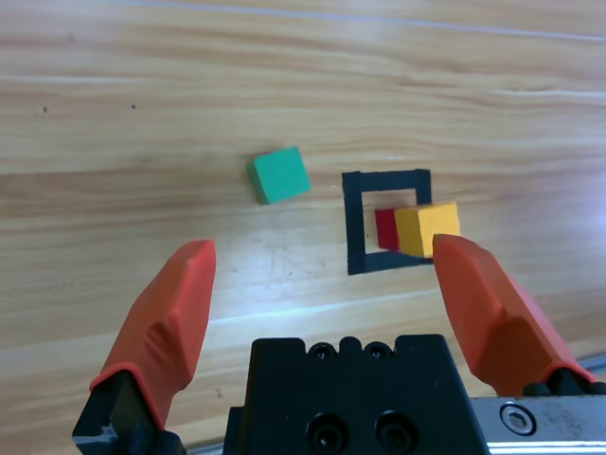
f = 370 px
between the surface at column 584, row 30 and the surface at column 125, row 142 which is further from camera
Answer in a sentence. My answer is the surface at column 584, row 30.
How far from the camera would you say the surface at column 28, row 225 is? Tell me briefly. Looks like 301 millimeters.
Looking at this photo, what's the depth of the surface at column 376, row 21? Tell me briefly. 379 millimeters, roughly.
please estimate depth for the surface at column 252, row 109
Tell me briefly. Around 348 millimeters.
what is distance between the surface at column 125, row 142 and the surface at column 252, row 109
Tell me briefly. Around 116 millimeters, point to point.
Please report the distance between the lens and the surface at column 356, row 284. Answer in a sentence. I'd estimate 382 millimeters.
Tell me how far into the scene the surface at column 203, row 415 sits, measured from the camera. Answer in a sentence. It's about 344 millimeters away.
